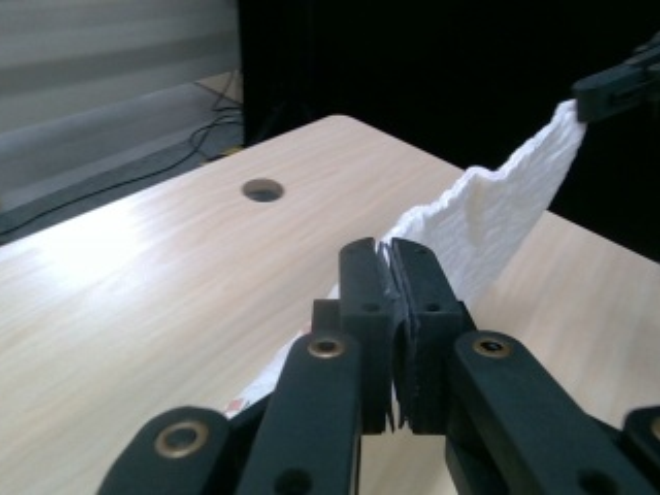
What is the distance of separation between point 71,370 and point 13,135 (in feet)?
4.65

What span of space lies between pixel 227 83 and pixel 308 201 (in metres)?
1.71

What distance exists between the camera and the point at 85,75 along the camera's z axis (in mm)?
1485

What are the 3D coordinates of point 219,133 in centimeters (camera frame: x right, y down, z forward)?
(-48.8, -50.8, 199.7)

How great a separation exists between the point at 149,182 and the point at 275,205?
4.302 ft

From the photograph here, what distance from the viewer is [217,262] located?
0.43m

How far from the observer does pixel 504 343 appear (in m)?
0.07

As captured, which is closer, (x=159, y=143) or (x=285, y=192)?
(x=285, y=192)

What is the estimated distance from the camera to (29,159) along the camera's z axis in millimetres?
1485

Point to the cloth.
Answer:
(491, 211)

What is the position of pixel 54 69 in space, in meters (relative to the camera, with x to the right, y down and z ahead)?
(-0.853, -0.554, 1.399)

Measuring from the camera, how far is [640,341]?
41.7cm

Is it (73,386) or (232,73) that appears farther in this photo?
(232,73)

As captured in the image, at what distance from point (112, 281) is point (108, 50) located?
4.644ft

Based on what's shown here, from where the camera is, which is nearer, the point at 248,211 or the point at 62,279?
the point at 62,279

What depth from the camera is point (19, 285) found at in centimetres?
38.0

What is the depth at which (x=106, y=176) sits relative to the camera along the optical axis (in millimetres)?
1651

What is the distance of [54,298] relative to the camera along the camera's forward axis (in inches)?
14.76
